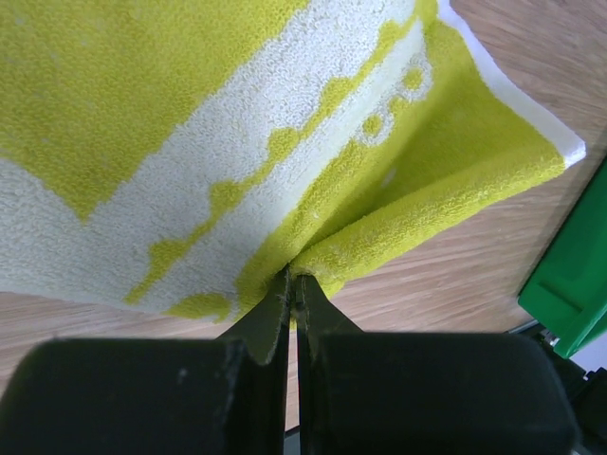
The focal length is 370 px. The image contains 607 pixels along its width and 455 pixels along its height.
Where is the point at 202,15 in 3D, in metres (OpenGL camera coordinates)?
(-0.023, 0.049, -0.085)

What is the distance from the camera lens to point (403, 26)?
11.3 cm

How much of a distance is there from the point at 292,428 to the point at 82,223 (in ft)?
0.243

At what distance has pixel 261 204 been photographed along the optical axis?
4.61 inches

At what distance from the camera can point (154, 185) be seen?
98 millimetres

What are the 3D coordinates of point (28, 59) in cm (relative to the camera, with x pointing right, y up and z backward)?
(-5.4, 3.4, -7.3)

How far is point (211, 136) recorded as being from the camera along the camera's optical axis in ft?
0.327

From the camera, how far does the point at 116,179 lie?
0.092 metres

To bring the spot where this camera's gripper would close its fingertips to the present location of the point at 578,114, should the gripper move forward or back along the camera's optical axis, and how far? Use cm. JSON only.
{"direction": "forward", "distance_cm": 8.0}

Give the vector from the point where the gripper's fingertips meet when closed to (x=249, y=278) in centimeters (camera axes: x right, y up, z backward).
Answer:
(-1.6, 0.1, 2.0)

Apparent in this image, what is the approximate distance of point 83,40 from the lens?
76 mm

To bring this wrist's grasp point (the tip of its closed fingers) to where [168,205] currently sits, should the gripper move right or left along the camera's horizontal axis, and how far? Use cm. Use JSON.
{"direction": "left", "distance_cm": 3.4}

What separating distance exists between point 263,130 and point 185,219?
0.111ft

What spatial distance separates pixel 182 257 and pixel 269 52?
6.3 cm

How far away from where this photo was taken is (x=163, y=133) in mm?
93

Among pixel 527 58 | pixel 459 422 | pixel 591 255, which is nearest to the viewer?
pixel 459 422

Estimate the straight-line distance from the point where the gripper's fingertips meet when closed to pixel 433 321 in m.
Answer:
0.178

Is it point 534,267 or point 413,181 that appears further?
point 534,267

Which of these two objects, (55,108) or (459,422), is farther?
(55,108)

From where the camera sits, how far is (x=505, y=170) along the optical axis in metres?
0.130

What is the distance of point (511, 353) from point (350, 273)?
11.0 cm

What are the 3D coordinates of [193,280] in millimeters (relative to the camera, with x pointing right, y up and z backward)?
(-35, -16, -117)

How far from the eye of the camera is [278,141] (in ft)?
0.360

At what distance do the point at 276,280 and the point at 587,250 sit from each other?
0.984 ft

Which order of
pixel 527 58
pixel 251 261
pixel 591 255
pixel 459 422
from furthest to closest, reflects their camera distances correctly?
pixel 591 255 → pixel 527 58 → pixel 251 261 → pixel 459 422

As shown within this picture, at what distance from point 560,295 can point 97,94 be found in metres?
0.375

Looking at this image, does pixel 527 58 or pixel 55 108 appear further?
pixel 527 58
